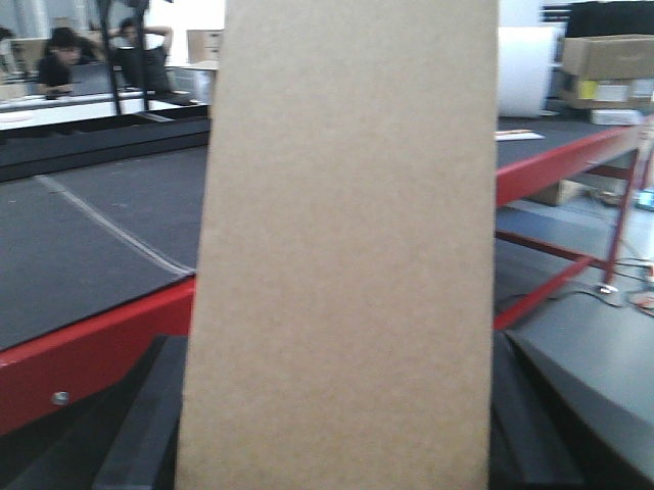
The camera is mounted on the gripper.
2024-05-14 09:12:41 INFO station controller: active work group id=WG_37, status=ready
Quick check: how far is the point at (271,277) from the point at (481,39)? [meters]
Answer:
That's roughly 0.055 metres.
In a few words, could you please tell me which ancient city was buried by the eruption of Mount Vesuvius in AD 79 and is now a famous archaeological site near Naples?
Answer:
Pompeii, in Italy
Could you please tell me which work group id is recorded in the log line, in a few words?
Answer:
Work group WG_37
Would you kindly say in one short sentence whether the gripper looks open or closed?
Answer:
The gripper looks open, with its dark fingers spread apart.
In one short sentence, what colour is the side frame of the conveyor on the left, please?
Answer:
The side frame is red.
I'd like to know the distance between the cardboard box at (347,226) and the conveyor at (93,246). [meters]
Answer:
~0.891 metres
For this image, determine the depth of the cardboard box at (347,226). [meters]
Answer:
Looks like 0.083 metres.
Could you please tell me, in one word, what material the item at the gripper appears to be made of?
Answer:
Cardboard
